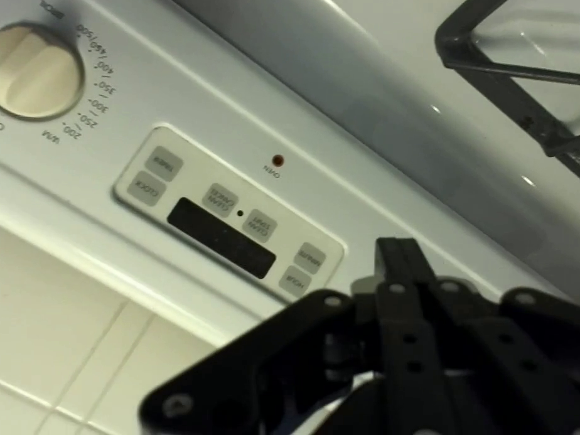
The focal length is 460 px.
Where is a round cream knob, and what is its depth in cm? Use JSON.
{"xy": [29, 71], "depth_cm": 24.3}
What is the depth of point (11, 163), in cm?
25.6
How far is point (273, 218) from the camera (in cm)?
29.8
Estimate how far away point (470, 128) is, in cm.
40.1
